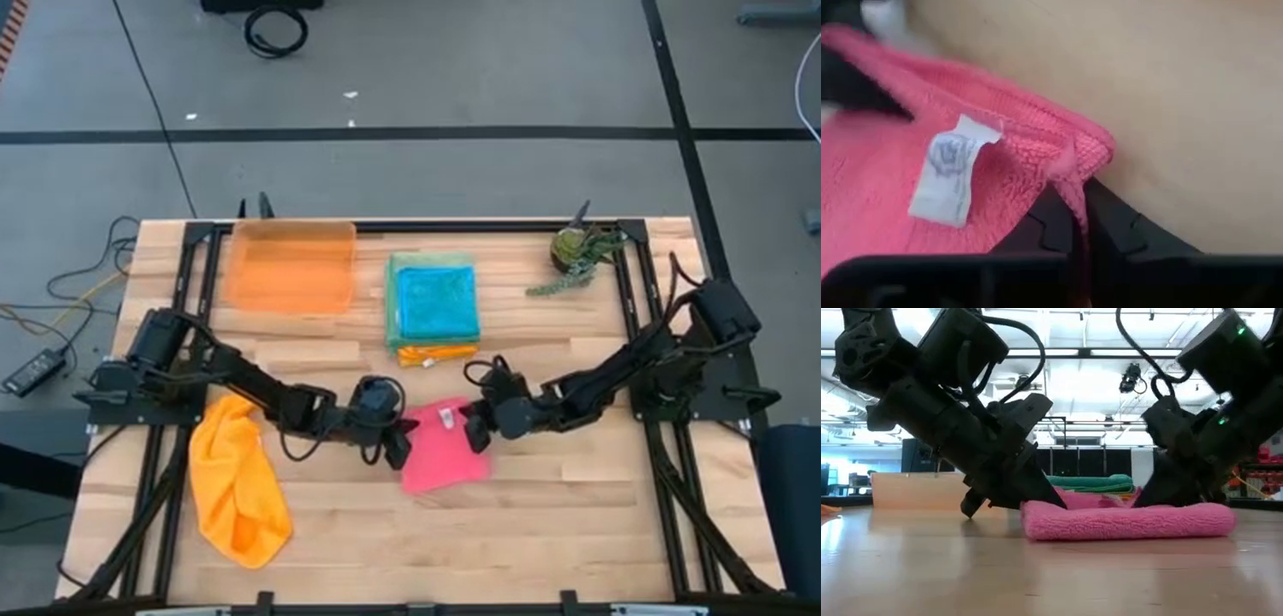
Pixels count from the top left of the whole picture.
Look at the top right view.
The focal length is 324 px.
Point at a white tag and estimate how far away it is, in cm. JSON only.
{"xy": [952, 178], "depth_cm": 12.6}
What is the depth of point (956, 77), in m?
0.146
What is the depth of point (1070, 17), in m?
0.143
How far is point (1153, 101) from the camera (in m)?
0.111
